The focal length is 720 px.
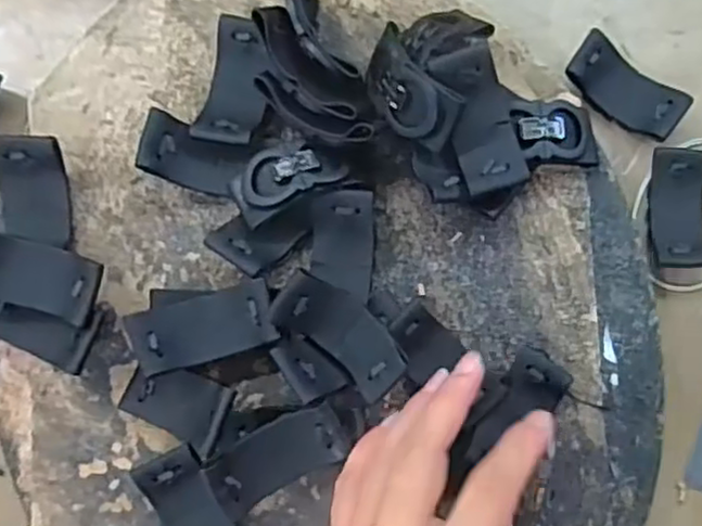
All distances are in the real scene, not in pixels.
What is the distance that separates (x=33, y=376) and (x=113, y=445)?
0.146ft

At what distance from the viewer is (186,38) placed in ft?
1.171

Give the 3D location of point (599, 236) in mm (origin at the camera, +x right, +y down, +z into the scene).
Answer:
(115, -12, 322)

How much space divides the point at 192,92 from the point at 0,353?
0.459 ft

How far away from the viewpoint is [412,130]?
310 millimetres

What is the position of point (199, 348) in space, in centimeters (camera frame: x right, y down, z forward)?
(-6.0, 3.7, 31.1)

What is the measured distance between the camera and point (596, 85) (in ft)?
1.110

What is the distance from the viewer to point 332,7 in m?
0.353

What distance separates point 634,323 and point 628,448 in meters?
0.057

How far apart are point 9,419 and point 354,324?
0.153 meters

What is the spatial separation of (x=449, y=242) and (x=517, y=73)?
85mm

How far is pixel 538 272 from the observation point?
321mm

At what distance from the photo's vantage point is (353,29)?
1.149ft

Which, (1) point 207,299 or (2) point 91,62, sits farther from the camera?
(2) point 91,62

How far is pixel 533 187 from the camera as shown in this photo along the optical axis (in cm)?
32.8

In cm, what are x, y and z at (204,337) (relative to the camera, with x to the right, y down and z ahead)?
(-5.8, 3.2, 31.2)

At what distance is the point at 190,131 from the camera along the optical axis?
0.332 metres

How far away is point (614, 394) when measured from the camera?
307mm

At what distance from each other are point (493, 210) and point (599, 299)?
0.064 m
